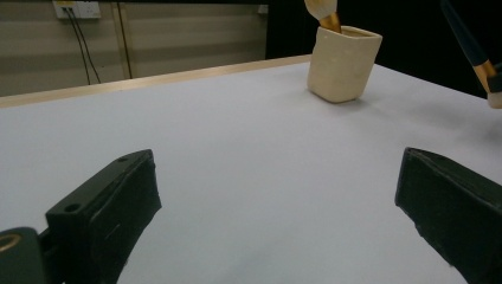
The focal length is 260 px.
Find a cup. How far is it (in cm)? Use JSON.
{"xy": [346, 50], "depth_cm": 38.0}
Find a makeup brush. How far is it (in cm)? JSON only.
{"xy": [321, 14], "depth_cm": 39.4}
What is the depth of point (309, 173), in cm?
27.7
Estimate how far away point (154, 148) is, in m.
0.29
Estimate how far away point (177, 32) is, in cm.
146.0
